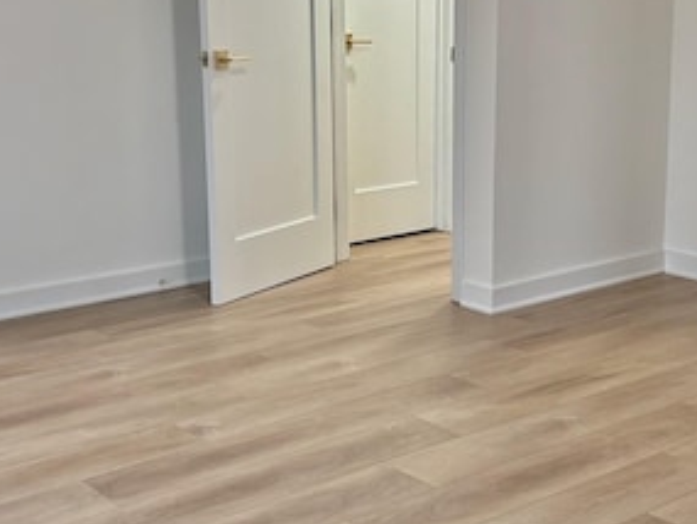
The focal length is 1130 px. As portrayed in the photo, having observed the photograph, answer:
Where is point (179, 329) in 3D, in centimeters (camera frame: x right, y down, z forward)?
(-60, 24, 406)

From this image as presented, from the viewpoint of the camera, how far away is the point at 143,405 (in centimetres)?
334

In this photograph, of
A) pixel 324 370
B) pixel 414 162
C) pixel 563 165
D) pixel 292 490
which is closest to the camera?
pixel 292 490

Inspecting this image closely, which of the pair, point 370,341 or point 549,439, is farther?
point 370,341

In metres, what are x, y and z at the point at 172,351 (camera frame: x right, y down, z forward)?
(-0.59, 0.30, 3.82)

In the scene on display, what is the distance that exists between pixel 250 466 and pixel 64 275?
5.58 ft

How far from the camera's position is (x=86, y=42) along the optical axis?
4188 mm

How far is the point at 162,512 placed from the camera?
8.74ft

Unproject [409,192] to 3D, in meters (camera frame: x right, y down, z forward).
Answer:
(0.30, -0.35, 5.61)

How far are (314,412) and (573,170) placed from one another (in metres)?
1.65

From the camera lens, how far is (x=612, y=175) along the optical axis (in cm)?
449

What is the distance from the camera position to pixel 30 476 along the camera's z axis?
113 inches

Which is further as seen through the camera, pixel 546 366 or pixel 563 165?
pixel 563 165

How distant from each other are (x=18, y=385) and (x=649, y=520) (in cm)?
194

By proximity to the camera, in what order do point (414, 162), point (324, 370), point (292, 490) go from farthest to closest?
1. point (414, 162)
2. point (324, 370)
3. point (292, 490)

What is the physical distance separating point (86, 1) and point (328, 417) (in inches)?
75.5

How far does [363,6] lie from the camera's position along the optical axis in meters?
5.27

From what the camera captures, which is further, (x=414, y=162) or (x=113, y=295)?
(x=414, y=162)

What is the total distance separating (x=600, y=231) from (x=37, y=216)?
2.18 metres

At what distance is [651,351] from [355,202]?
2.00m

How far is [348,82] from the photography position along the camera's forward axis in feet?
17.4

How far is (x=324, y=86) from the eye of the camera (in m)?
4.71

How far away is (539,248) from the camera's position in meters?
4.31
